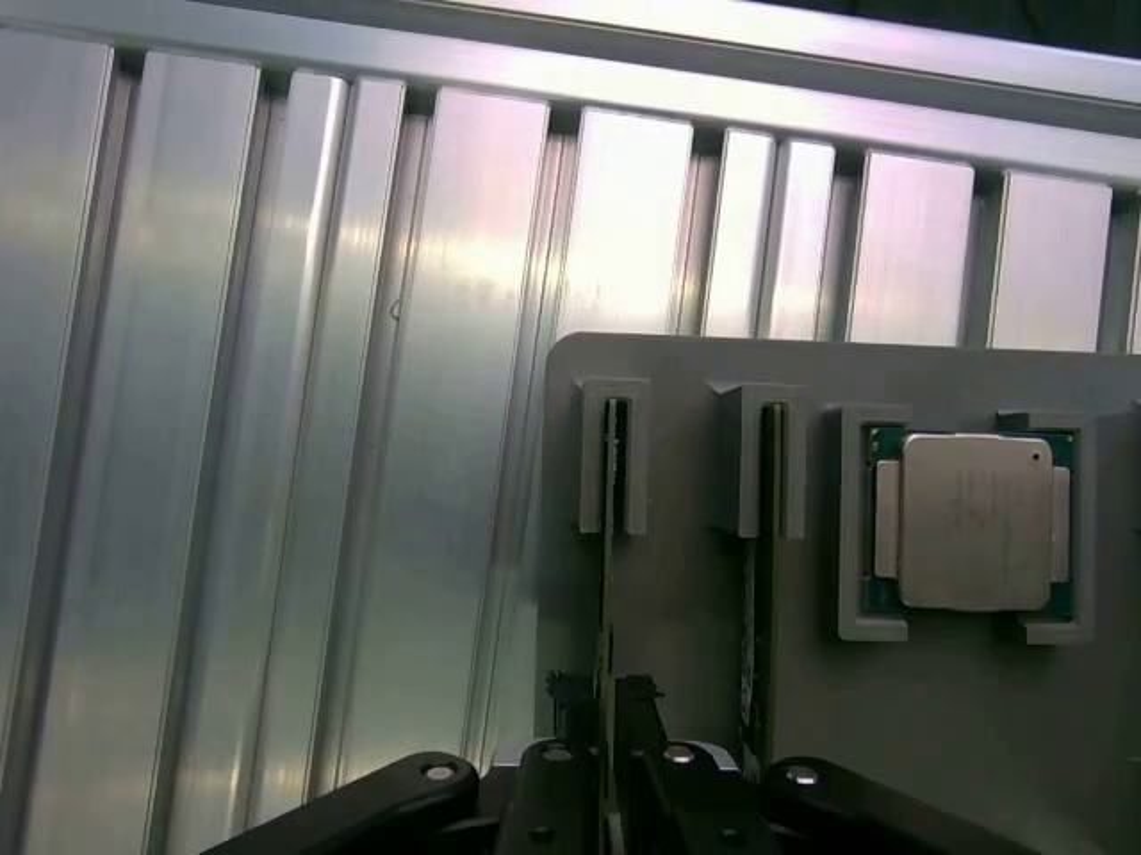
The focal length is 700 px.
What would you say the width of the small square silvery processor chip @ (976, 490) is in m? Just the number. 0.038
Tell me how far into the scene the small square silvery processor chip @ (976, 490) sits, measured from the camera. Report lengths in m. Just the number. 0.171
